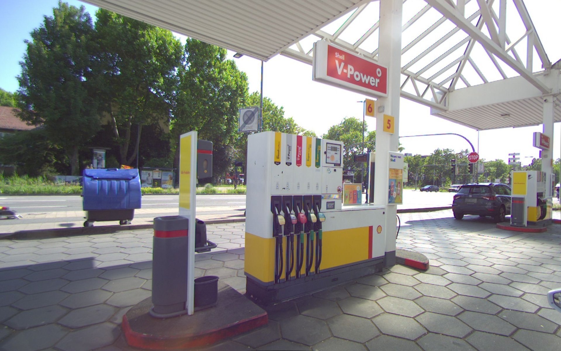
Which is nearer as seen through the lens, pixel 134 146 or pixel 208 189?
pixel 208 189

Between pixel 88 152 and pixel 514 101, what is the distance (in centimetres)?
4468

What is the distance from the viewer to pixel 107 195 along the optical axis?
7109mm

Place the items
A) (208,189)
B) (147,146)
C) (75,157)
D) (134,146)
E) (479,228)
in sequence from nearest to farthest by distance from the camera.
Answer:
(479,228) → (208,189) → (75,157) → (134,146) → (147,146)

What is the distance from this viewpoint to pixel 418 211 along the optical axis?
1445cm

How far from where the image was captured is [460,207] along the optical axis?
1184 cm

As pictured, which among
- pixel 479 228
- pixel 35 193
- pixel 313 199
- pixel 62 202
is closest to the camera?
pixel 313 199

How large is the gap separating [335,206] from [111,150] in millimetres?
45110

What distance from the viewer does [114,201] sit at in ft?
23.6

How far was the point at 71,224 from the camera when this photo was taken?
7.68m

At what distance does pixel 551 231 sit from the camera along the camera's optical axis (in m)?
8.67

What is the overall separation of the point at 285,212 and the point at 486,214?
44.7ft

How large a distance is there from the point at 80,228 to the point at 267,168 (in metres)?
5.97

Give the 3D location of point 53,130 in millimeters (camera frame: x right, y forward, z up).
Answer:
(-24353, 30634, 4873)

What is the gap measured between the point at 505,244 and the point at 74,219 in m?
11.6

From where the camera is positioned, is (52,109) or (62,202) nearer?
(62,202)

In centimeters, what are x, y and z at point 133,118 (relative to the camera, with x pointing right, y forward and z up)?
(-1801, 3479, 684)

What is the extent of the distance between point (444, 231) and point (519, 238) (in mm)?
1663

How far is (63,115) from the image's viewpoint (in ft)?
98.2

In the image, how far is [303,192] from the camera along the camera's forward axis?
3.53 metres

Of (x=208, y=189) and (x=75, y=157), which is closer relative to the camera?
(x=208, y=189)

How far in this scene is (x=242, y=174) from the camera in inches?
135

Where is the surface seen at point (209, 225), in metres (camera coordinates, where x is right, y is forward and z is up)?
(-2.04, 8.06, -1.29)
